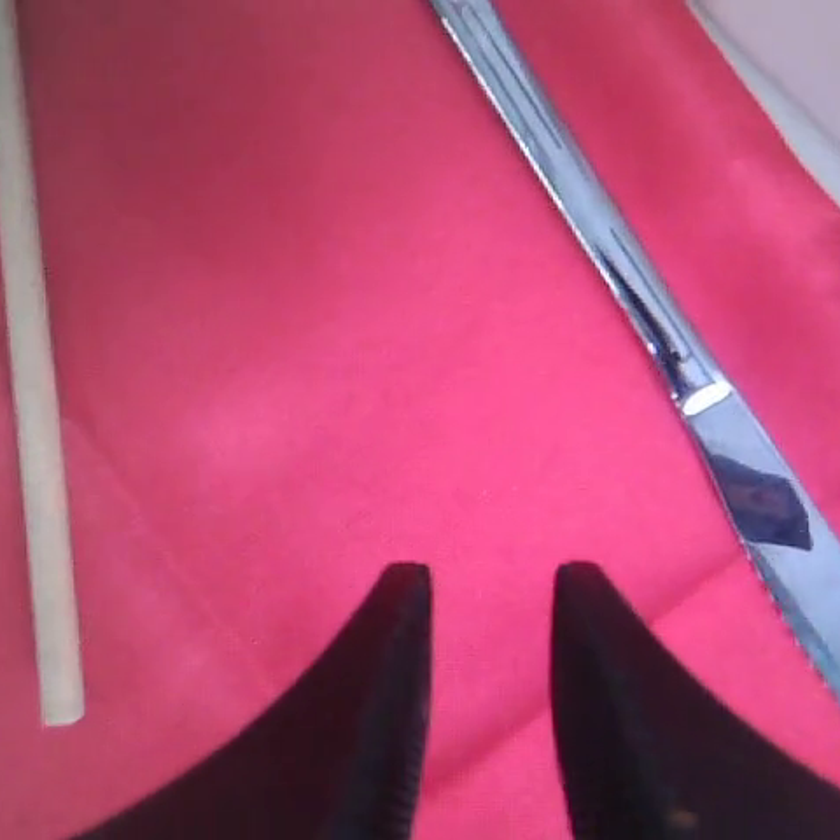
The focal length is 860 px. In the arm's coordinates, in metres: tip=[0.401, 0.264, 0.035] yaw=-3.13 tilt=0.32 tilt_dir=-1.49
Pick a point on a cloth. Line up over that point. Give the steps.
Cloth: pixel (345, 354)
Where the gripper would land: (497, 548)
Offset right in the picture ~ -0.031 m
Offset up in the picture ~ 0.037 m
Picture right, in the arm's axes = (cos(yaw), sin(yaw)) = (cos(-3.13), sin(-3.13)) = (-1.000, -0.012)
Picture up, in the arm's axes = (-sin(yaw), cos(yaw)) = (0.012, -1.000)
Move = offset right * picture right + offset up * picture up = -0.031 * (-1.000, -0.012) + 0.037 * (0.012, -1.000) = (0.031, -0.037) m
Target = tip + move = (0.401, 0.264) + (0.031, -0.037) = (0.432, 0.227) m
Distance to move = sqrt(0.031**2 + (-0.037)**2) = 0.048 m
Lined up already (within 0.02 m)? 0.048 >= 0.02, so no
